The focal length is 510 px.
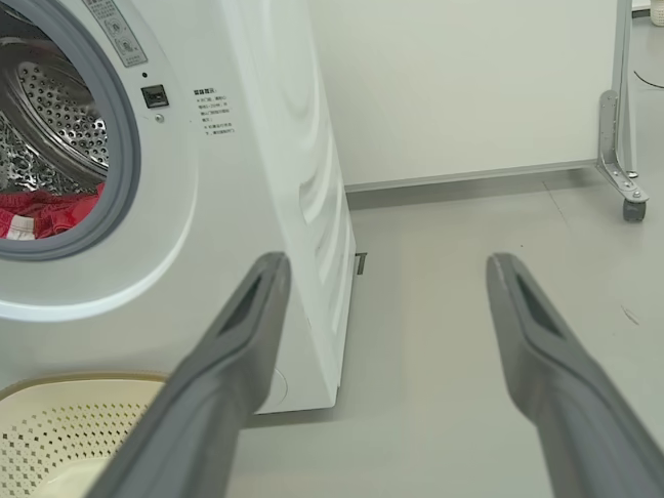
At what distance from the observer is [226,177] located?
0.520m

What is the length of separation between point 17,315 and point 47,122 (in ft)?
0.788

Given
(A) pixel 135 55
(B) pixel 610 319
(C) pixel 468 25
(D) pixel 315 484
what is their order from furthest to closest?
1. (C) pixel 468 25
2. (B) pixel 610 319
3. (D) pixel 315 484
4. (A) pixel 135 55

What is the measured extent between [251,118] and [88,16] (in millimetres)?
166

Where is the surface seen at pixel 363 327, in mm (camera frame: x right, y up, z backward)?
(53, -133, -864)

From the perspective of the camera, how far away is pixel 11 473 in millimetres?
649

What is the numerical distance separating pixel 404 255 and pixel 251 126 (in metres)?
0.603

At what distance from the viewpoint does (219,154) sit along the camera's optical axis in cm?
50.8

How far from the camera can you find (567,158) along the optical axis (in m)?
1.087

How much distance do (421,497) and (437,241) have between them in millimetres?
590

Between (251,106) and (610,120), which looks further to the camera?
(610,120)

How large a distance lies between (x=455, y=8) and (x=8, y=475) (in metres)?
1.016

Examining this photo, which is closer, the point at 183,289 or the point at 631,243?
the point at 183,289

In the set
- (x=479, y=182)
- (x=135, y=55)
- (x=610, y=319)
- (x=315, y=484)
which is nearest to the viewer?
(x=135, y=55)

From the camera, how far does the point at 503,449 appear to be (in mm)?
610

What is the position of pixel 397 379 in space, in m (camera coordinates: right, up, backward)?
(0.096, -0.193, -0.746)

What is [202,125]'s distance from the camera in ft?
1.621

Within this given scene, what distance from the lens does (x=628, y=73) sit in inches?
38.50

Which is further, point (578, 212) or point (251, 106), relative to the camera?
point (578, 212)

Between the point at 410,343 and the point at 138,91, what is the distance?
0.531 metres

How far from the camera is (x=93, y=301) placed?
2.069 feet

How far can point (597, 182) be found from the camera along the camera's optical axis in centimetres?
115.3

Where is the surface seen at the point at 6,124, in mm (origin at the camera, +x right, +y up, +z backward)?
(-392, 150, -639)
